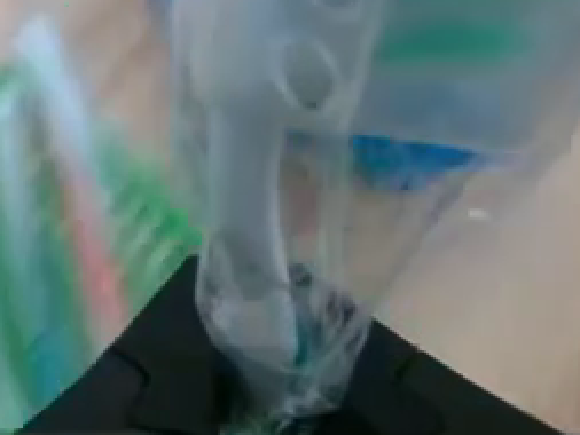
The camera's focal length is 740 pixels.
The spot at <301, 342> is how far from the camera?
8.1 centimetres
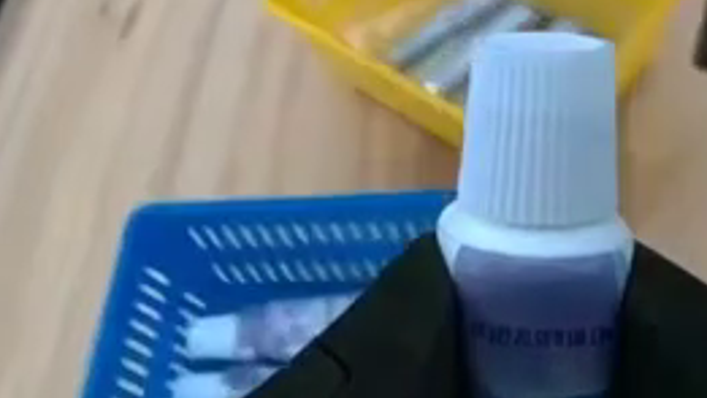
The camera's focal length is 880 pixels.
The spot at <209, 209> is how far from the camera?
32.9 centimetres
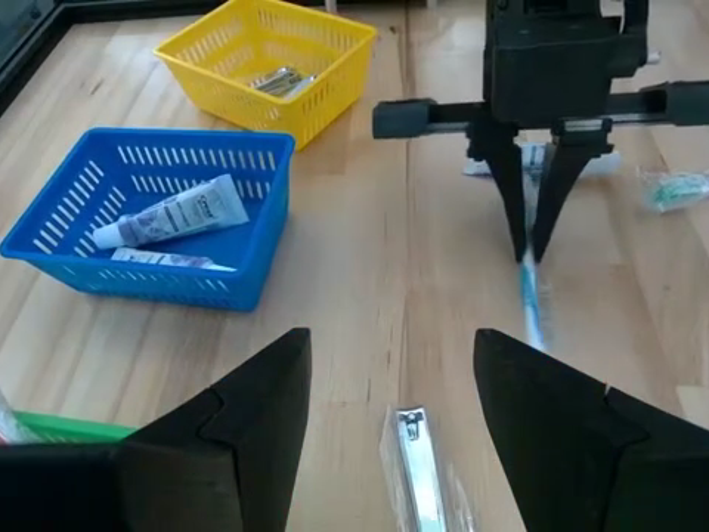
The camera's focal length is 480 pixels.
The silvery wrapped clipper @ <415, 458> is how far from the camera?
22.9 centimetres
